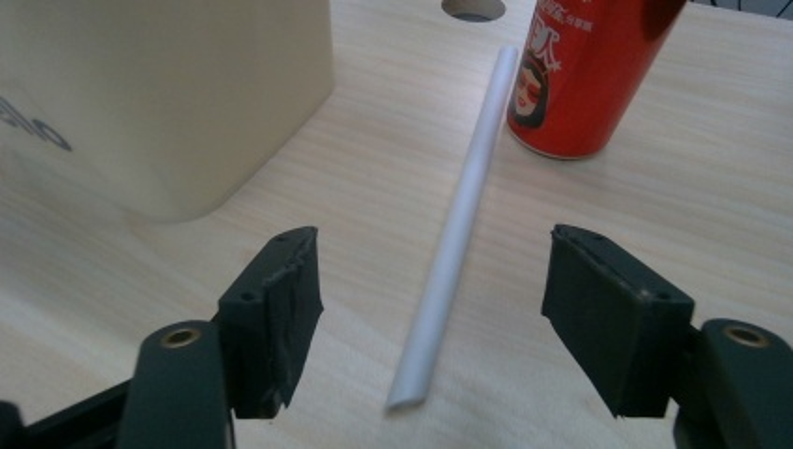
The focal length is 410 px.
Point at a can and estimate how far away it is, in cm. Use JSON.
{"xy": [586, 72], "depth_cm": 17.2}
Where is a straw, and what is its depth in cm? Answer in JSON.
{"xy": [459, 232], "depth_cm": 18.4}
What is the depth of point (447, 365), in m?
0.152
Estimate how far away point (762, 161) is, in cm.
21.8
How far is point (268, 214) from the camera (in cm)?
19.2
